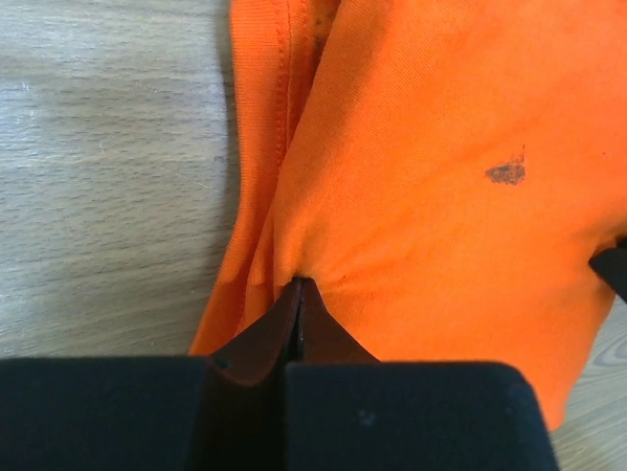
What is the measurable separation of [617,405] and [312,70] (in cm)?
32.3

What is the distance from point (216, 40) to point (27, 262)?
8.6 centimetres

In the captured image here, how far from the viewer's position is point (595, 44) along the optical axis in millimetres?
165

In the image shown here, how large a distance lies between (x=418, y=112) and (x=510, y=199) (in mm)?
62

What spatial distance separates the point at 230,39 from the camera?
126mm

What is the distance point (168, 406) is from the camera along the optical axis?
3.2 cm

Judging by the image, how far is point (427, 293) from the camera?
16.7cm

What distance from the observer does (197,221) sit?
0.447 feet

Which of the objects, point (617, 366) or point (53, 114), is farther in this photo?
point (617, 366)

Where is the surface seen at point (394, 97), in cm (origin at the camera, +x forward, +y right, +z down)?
(13.1, 2.6, -4.4)

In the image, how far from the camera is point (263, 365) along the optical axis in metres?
0.074

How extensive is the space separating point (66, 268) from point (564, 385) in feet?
0.819

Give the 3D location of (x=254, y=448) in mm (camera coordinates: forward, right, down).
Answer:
(57, -8, 30)

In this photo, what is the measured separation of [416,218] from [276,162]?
5.7 cm

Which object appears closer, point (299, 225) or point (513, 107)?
point (299, 225)

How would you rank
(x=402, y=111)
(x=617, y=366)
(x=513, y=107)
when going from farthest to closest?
(x=617, y=366) > (x=513, y=107) > (x=402, y=111)

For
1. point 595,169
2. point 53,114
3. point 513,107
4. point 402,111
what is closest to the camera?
point 53,114

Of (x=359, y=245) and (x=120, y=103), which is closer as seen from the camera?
(x=120, y=103)

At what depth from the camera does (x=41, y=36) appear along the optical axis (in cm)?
10.8

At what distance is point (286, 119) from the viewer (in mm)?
135

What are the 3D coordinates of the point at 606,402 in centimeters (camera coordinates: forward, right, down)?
(28.3, 20.7, 11.8)

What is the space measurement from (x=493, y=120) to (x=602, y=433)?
0.273m

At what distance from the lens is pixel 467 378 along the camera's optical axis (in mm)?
32
